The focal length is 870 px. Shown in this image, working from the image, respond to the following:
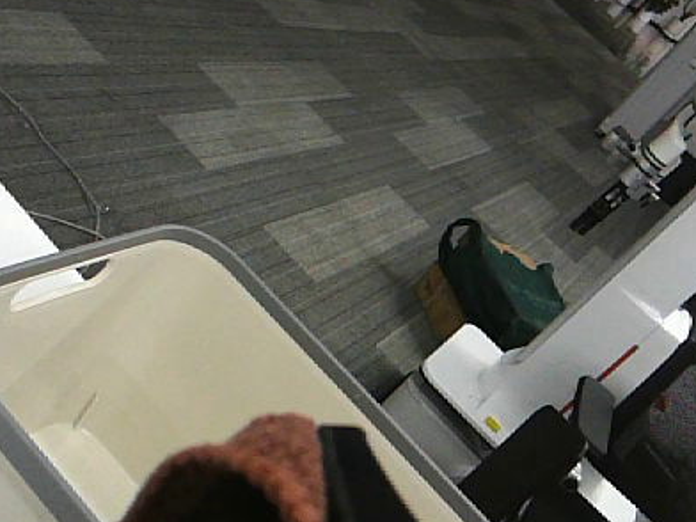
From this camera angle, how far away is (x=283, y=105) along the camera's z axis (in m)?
3.407

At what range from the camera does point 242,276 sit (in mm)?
636

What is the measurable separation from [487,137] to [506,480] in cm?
334.3

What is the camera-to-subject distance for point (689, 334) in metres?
2.066

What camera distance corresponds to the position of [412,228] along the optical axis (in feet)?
10.902

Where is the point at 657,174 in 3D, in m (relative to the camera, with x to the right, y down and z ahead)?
(0.649, -0.181, 1.886)

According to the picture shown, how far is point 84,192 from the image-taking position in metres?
2.235

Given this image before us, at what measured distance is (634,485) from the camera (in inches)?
69.01

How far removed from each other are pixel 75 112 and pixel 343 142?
4.147 feet

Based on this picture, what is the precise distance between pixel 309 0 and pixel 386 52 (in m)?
0.488

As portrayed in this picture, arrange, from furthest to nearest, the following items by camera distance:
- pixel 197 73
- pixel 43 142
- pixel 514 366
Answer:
pixel 197 73 > pixel 43 142 > pixel 514 366

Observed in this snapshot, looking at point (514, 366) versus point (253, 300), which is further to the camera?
point (514, 366)

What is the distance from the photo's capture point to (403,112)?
4181 mm

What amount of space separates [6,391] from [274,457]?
53.2cm

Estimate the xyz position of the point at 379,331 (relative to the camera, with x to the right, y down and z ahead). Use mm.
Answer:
(93, 212, 2645)

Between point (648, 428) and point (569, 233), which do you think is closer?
point (648, 428)

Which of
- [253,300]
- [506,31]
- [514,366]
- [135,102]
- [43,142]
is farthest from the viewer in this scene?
[506,31]

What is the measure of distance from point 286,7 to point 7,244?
3659mm

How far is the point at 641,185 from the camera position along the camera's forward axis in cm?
193.0

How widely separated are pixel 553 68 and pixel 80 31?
472.7cm

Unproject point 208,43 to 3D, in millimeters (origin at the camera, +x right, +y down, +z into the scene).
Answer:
(-544, -848, 3397)

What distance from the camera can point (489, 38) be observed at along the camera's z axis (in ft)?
20.768

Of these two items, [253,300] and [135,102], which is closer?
[253,300]
